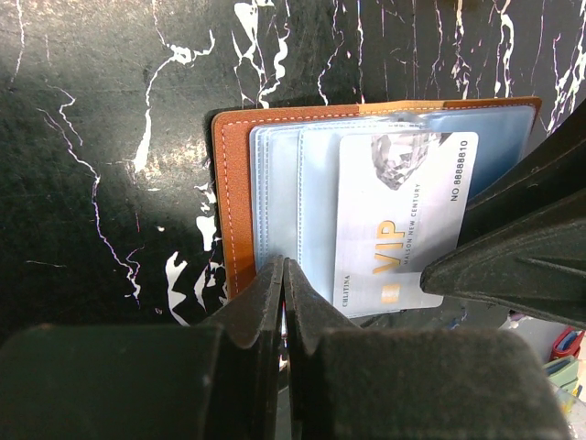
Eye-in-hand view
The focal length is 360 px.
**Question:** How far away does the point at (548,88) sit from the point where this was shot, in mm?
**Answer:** 280 mm.

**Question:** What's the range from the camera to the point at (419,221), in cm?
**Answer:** 15.0 cm.

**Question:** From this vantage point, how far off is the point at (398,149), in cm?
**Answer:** 13.5 cm.

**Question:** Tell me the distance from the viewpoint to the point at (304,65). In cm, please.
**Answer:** 14.0 cm.

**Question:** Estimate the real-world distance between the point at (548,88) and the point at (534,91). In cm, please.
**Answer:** 2.7 cm.

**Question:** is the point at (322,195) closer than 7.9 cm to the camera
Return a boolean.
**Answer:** False

